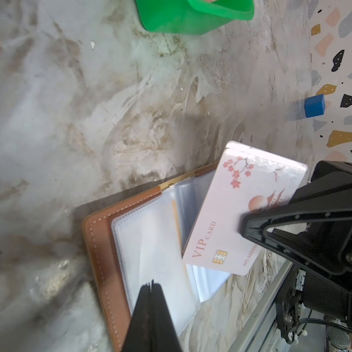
[request] Range to the pale pink plastic credit card @ [222, 213]? No need to be exact.
[reply] 142 mm
[request] For this image, determine the depth of the spot at [160, 107]. No need to be exact.
[reply] 146 mm
[request] The spot at [141, 152] or the spot at [68, 122]: which one is nearer the camera?
[reply] The spot at [68, 122]
[request] Now find how far the spot at [261, 78] is from the spot at [286, 296]. No need to be exact.
[reply] 309 mm
